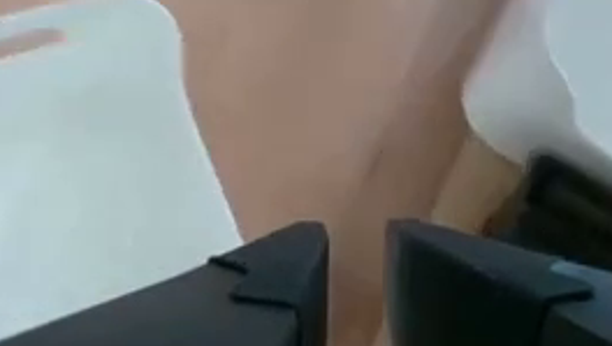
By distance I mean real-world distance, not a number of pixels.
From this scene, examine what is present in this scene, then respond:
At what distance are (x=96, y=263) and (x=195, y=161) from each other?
6.9 centimetres

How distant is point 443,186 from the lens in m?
0.406

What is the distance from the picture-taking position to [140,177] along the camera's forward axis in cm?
35.2

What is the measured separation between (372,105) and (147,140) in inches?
5.05

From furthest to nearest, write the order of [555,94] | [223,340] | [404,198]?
[404,198], [555,94], [223,340]

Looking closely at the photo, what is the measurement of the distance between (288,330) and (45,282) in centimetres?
29.2

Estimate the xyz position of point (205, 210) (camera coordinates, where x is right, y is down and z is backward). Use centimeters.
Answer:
(-4.4, 1.6, -32.2)

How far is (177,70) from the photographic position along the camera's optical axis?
1.001ft

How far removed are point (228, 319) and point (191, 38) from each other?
0.338m

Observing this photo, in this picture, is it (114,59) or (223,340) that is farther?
(114,59)

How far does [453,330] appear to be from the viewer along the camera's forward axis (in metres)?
0.074

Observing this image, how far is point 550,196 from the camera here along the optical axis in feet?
1.097

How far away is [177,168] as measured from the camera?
335 millimetres

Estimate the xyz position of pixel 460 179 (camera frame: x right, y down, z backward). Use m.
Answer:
(0.081, 0.003, -0.404)

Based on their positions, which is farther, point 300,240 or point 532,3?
point 532,3

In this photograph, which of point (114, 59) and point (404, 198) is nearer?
point (114, 59)

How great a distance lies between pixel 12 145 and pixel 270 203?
12.5cm

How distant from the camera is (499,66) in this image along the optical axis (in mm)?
330

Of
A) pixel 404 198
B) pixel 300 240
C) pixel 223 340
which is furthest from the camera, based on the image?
pixel 404 198

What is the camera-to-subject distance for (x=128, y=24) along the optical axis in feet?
0.989

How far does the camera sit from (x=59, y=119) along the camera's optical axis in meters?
0.342

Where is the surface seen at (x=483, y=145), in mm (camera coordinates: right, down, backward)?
(93, -15, -401)

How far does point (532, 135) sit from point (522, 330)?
11.20 inches
